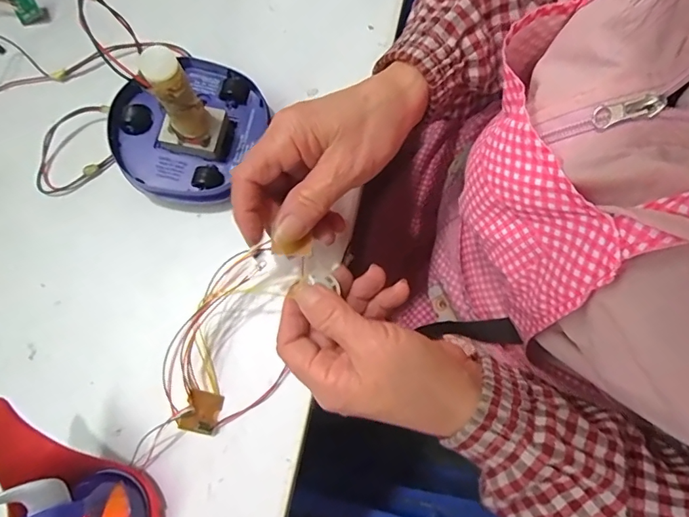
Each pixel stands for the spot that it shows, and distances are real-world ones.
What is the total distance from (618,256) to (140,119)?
1.024 ft

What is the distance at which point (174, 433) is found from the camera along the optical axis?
30.3 cm

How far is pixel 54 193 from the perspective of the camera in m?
0.34

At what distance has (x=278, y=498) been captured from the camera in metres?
0.29

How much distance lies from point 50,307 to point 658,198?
1.197 feet

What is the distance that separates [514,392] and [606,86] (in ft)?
0.51

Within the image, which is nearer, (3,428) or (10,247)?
(3,428)

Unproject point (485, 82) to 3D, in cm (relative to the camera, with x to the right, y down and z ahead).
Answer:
(9.2, -11.5, 30.0)

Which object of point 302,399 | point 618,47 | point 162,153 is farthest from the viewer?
point 162,153

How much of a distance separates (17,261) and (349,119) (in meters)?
0.26

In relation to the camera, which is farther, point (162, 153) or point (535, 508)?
point (162, 153)

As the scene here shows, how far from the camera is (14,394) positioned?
308 mm

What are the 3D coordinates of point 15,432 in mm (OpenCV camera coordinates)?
(-177, 94, 248)

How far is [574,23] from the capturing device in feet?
0.76

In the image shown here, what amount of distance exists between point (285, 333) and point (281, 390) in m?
0.05

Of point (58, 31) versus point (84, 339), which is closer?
point (84, 339)

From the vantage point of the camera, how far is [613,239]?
0.20m

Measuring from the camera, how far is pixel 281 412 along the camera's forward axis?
0.30 meters

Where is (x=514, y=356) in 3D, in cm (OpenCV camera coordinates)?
(14.2, 8.2, 38.7)

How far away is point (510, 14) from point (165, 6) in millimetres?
278

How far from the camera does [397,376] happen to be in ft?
0.80

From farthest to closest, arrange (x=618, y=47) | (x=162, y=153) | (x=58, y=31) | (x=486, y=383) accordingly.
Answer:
1. (x=58, y=31)
2. (x=162, y=153)
3. (x=486, y=383)
4. (x=618, y=47)

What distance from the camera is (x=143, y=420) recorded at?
30.6 cm
